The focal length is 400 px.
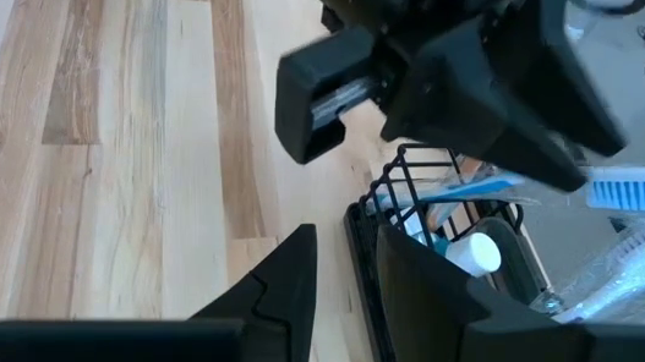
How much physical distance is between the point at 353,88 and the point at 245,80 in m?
0.243

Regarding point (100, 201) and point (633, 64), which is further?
point (633, 64)

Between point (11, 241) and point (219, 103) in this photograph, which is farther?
point (219, 103)

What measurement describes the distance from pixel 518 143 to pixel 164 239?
0.762ft

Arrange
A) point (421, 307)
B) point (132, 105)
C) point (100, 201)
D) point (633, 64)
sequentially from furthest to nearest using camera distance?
point (633, 64) → point (132, 105) → point (100, 201) → point (421, 307)

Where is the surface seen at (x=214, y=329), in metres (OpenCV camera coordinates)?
(-0.010, 0.013, 0.035)

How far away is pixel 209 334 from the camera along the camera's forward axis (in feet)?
0.114

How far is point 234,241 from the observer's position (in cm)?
29.3

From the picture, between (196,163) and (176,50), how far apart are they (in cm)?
12.7

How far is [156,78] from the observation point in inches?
13.61

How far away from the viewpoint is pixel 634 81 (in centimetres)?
232.3

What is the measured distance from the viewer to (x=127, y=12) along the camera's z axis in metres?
0.376

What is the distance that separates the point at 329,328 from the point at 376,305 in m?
0.037

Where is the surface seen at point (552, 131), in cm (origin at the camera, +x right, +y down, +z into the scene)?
(10.5, -2.3, 18.3)

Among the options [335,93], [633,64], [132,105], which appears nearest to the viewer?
[335,93]

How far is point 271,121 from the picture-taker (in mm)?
357

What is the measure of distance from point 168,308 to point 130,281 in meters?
0.031

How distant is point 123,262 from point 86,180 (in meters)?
0.070

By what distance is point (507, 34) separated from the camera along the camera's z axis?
183 mm

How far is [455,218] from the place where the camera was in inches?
13.89

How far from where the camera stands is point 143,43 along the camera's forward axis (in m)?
0.363

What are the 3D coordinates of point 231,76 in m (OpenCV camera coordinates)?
(-0.086, -0.099, 0.371)
